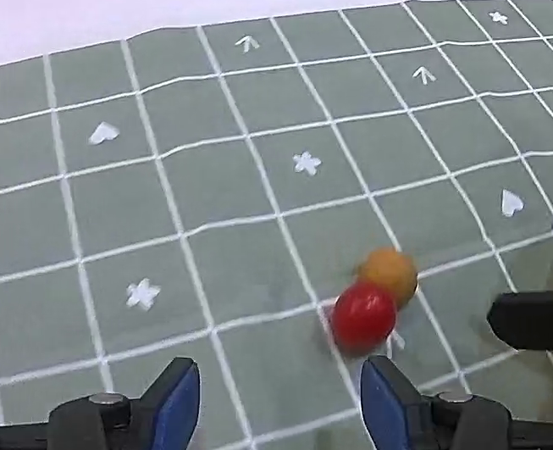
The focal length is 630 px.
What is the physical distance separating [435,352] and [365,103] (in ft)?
0.492

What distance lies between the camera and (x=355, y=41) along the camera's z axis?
381 mm

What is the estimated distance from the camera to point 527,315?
0.538ft

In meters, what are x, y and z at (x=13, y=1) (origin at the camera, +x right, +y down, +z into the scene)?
(-0.176, -0.149, 0.379)

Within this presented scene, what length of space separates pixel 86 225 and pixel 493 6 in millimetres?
326

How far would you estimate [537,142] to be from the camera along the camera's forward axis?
1.133 ft

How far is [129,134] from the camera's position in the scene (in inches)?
12.57

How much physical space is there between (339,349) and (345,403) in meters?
0.024

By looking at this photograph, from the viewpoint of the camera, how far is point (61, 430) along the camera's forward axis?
91mm

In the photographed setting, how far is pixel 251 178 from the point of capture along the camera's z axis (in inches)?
12.11

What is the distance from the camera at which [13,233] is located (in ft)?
0.908

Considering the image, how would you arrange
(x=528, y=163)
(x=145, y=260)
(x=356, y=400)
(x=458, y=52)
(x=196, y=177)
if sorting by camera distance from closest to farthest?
1. (x=356, y=400)
2. (x=145, y=260)
3. (x=196, y=177)
4. (x=528, y=163)
5. (x=458, y=52)

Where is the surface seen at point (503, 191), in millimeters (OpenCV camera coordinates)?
(120, -18, 320)

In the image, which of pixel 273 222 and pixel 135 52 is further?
pixel 135 52

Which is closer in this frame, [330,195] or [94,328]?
[94,328]

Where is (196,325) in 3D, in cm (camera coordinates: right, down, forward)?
(-3.3, 4.2, 26.1)

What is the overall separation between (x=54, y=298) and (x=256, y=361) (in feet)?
0.298

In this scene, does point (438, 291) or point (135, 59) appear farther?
point (135, 59)

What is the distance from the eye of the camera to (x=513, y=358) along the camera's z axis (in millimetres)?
265

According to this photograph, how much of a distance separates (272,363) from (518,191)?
0.542ft

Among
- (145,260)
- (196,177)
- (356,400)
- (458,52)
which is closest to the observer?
(356,400)

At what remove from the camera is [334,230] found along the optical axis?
0.970 feet

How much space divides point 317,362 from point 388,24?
240 mm
